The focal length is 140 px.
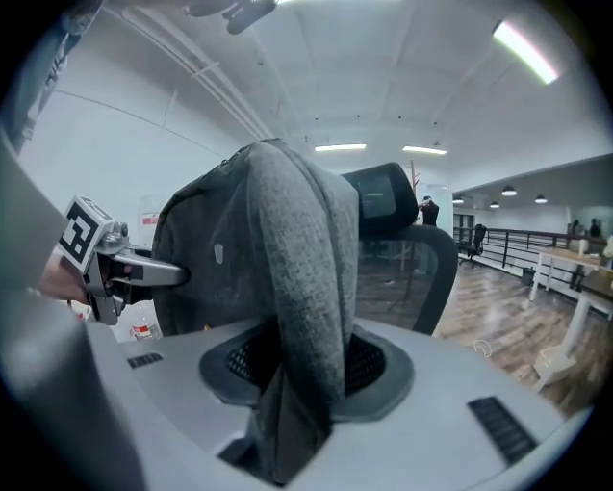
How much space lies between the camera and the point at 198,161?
1.472 m

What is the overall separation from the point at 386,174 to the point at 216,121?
2.651m

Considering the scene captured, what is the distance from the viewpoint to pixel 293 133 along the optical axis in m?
3.327

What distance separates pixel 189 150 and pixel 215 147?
49.7 cm

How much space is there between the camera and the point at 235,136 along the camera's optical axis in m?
2.080

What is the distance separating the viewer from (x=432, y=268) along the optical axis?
0.774ft

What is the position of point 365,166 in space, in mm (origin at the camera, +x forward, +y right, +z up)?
(3821, 1727, 2338)

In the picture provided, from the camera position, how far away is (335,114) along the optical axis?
267.1 centimetres

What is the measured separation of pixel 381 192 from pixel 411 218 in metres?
0.086

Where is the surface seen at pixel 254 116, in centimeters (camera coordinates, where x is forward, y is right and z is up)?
(172.6, -78.7, 195.6)

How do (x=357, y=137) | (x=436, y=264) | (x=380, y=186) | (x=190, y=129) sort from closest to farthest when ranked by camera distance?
(x=436, y=264), (x=380, y=186), (x=190, y=129), (x=357, y=137)

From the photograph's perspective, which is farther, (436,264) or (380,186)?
(380,186)

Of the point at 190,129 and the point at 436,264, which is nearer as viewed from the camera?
the point at 436,264

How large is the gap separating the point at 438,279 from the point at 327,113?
3.929m

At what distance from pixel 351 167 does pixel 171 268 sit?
15.408 ft

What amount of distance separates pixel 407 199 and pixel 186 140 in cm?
223.3

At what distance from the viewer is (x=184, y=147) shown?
4.013 feet

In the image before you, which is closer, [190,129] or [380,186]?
[380,186]

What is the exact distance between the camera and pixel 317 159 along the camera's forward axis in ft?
13.496

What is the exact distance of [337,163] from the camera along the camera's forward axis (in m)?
3.999

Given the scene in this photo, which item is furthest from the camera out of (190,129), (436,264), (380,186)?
(190,129)

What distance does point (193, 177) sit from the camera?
1443 millimetres

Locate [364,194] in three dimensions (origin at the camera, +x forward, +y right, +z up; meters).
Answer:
(0.326, 0.138, 0.121)
